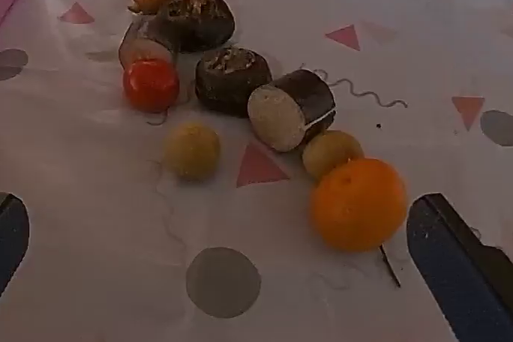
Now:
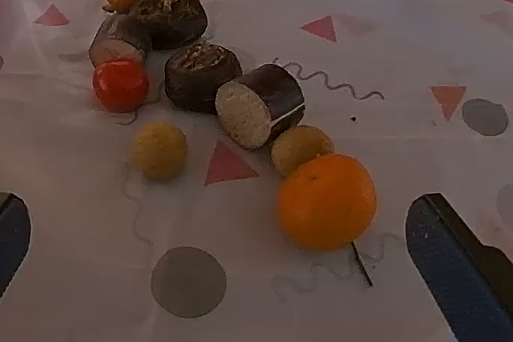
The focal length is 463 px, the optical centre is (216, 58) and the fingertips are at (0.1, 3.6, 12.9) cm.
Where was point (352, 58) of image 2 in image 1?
[376, 67]
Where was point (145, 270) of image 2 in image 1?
[179, 269]
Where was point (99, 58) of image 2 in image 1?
[129, 57]
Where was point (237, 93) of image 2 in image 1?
[271, 96]
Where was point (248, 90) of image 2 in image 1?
[283, 93]
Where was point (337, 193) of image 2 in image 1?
[371, 196]
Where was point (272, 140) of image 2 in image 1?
[304, 144]
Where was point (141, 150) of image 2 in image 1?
[174, 150]
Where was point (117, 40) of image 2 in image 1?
[148, 40]
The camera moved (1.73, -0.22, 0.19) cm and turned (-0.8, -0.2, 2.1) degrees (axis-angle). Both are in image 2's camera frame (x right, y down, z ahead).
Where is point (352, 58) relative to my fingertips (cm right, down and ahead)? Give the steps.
In image 1: (376, 67)
Lens distortion: too large to triangulate
Depth ≈ 27.2 cm
Right of the camera ≈ 8.2 cm
Down from the camera ≈ 0.0 cm
Offset = (right, down, depth) - fingertips = (8.2, 0.0, 27.2) - (0.1, 3.6, 12.9) = (8.1, -3.6, 14.3) cm
If I closed now, would that point be between the fingertips? no
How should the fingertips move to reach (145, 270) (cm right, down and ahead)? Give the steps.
In image 1: (179, 269)
Lens distortion: too large to triangulate
Depth ≈ 17.1 cm
Right of the camera ≈ -2.8 cm
Down from the camera ≈ 8.6 cm
Offset = (right, down, depth) - fingertips = (-2.8, 8.6, 17.1) - (0.1, 3.6, 12.9) = (-2.9, 5.0, 4.2) cm
If I closed now, would that point be between the fingertips? no
